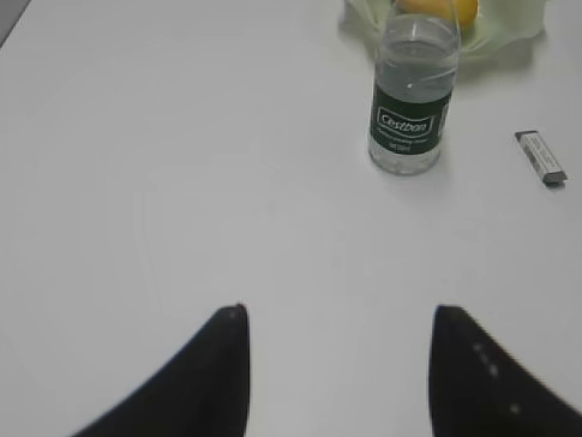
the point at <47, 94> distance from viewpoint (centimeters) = 53.8
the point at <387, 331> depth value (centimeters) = 38.4
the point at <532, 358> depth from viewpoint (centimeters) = 37.0
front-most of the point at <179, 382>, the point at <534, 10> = point at <179, 382>
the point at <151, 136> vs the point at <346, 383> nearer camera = point at <346, 383>
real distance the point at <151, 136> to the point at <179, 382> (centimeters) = 43.5
